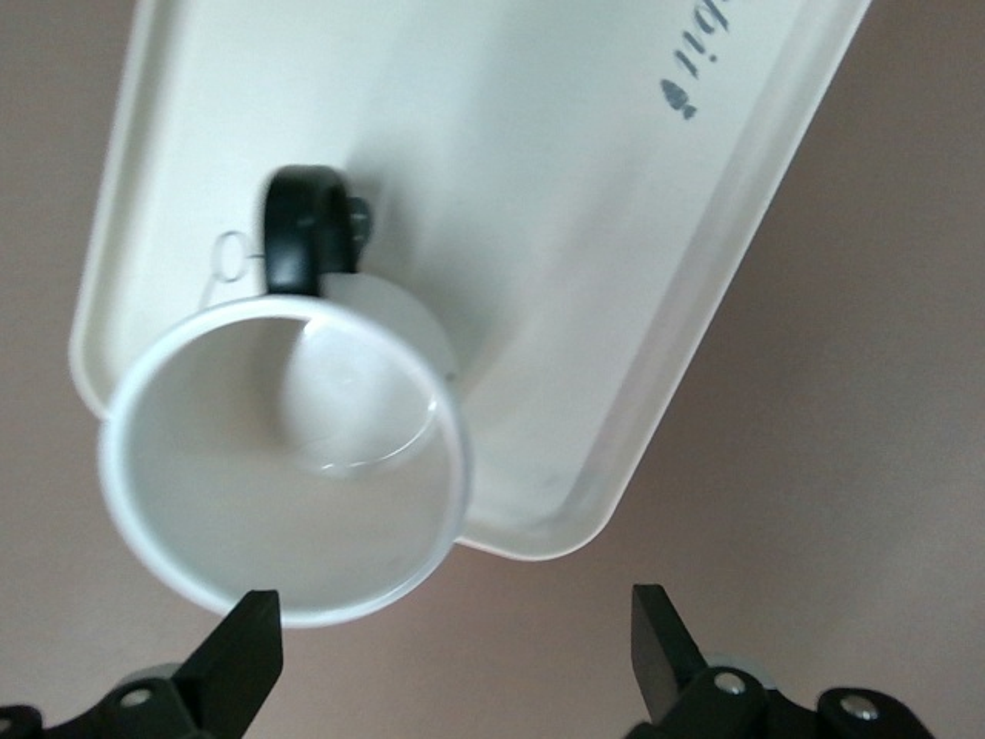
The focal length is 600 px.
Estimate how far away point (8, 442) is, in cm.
24.1
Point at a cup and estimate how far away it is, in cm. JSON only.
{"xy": [285, 462], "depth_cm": 21.3}
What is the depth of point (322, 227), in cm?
15.9
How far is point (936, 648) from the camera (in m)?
0.301
